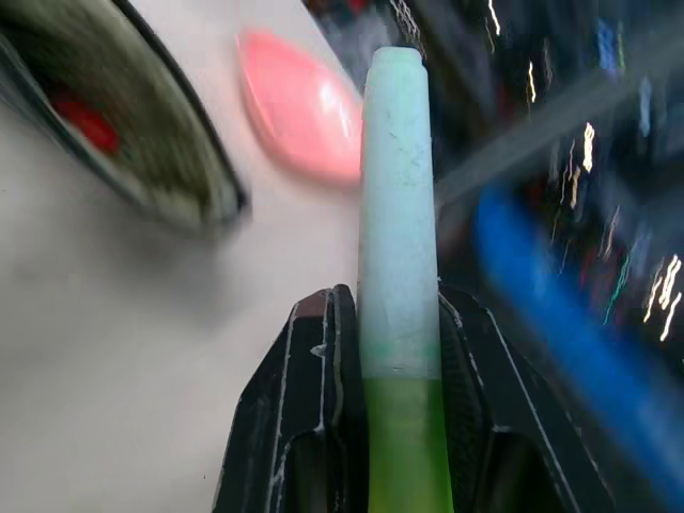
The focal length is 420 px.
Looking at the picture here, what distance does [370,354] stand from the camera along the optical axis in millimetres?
77

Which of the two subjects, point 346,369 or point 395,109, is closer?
point 346,369

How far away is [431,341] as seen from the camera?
7.8 centimetres

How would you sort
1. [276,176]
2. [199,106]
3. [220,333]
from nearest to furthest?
[199,106] → [220,333] → [276,176]

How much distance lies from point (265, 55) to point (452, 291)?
0.35 metres

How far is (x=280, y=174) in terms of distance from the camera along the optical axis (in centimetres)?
34.9

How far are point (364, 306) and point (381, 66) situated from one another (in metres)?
0.06

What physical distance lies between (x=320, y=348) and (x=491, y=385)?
2.7 centimetres

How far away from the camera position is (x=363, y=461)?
0.06 meters

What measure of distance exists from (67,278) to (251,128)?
0.20 m

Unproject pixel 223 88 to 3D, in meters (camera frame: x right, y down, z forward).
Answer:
(-0.094, -0.142, 0.349)

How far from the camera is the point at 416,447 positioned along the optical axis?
71 mm

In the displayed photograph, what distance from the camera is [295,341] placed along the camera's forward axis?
71 mm

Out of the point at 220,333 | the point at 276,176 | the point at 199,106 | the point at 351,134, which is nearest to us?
the point at 199,106

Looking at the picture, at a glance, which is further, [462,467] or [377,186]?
[377,186]

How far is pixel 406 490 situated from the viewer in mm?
70

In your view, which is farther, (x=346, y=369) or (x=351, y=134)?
(x=351, y=134)

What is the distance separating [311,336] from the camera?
0.07 m

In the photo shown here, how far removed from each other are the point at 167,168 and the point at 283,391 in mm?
162

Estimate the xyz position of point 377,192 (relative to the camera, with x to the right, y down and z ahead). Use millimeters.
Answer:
(9, -14, 93)

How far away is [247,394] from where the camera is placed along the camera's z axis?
0.203ft

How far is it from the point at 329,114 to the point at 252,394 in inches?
15.80

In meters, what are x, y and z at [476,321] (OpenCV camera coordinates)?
(0.026, 0.012, 0.077)
